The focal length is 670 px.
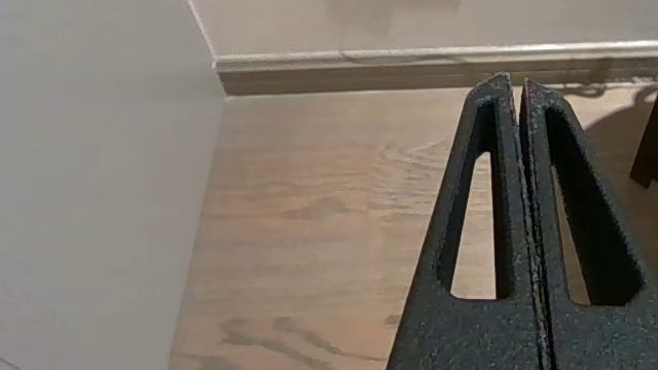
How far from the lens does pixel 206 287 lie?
2.993 ft

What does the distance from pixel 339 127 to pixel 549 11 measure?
1.171 feet

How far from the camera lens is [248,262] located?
0.920 m

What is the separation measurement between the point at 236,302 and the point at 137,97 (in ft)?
0.936

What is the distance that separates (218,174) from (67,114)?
37.0cm

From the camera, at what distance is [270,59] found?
1.026m

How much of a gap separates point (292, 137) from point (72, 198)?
1.363 feet

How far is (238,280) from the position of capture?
910 millimetres

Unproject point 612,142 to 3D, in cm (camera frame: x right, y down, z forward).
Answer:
(41.5, -6.0, 91.7)

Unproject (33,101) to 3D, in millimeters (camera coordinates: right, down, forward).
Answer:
(-239, -71, 600)

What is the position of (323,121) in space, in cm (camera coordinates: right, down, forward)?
(-0.4, -9.7, 103.1)

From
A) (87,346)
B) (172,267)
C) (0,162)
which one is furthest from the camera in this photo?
(172,267)

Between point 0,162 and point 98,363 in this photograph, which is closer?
point 0,162

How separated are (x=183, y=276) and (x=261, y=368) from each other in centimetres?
16.1

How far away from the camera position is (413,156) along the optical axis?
3.186 feet

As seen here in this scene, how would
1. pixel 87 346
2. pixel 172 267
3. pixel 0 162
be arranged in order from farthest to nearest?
pixel 172 267 > pixel 87 346 > pixel 0 162

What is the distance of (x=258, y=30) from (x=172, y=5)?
5.49 inches

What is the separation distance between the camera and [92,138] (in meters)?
0.694

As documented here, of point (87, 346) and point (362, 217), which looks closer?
point (87, 346)

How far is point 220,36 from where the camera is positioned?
99.2cm

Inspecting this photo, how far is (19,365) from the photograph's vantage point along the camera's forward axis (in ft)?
1.923

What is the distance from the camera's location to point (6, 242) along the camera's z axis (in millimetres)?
569
